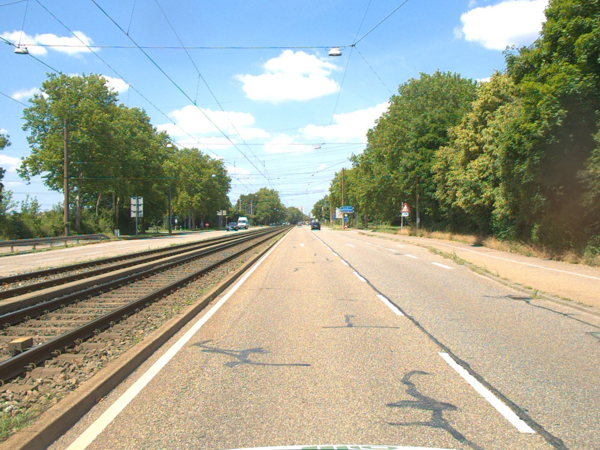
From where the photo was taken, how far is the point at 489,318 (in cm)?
1034

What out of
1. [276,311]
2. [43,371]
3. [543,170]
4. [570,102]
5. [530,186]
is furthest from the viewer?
[530,186]

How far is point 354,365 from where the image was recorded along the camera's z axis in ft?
22.2

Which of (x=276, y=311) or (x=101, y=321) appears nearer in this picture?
(x=101, y=321)

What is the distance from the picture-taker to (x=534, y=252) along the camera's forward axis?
86.3ft

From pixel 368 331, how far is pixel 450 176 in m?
35.6

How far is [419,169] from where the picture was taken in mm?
52895

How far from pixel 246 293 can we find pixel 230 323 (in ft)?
13.8

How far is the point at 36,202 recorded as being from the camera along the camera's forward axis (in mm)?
54599

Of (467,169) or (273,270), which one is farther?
(467,169)

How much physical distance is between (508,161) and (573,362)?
21.3m

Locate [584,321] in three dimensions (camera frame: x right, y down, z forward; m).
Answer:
(4.76, 1.55, 10.02)

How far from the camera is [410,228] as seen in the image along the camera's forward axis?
69.5 meters

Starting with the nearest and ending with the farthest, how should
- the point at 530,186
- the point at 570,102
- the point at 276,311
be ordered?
1. the point at 276,311
2. the point at 570,102
3. the point at 530,186

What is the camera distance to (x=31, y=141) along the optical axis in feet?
213

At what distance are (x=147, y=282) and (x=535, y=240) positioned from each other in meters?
19.7

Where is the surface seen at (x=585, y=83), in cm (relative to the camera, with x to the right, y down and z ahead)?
(924, -438, 1933)

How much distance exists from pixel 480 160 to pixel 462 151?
6020 millimetres

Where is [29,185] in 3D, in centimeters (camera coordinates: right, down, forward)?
(-2863, -404, 6500)

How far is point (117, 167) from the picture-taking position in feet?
230

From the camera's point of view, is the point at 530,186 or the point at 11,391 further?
the point at 530,186

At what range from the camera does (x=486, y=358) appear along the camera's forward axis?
7219 millimetres

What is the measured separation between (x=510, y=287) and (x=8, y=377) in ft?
40.7
